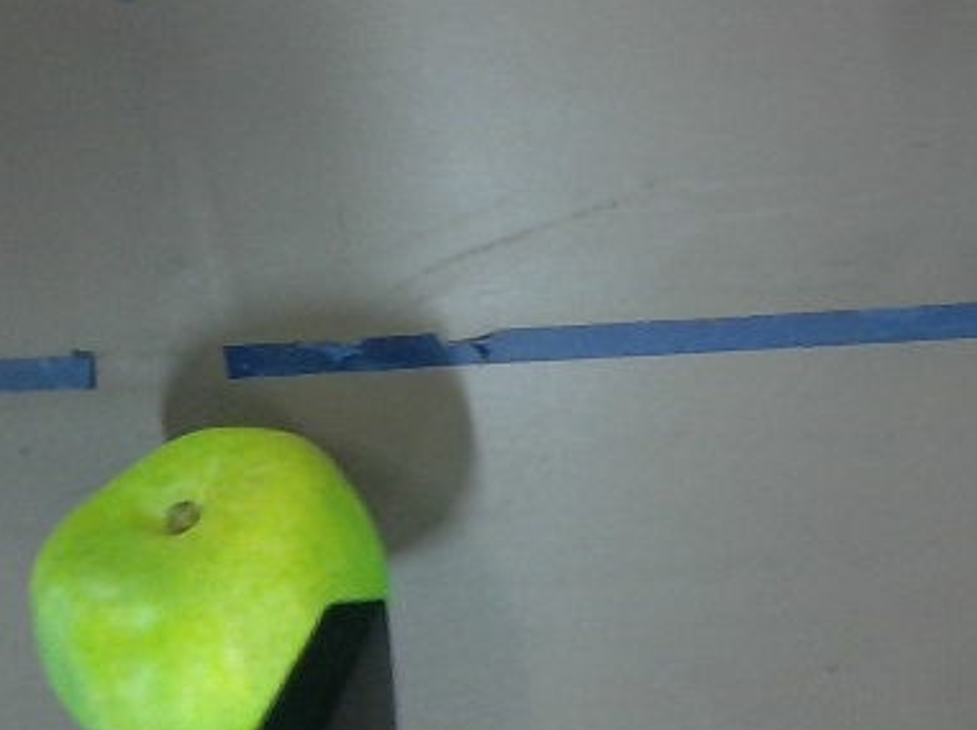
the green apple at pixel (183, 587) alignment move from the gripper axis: Left: 0.12 metres / down: 0.04 metres.
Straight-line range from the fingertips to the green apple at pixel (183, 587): 0.16 metres.
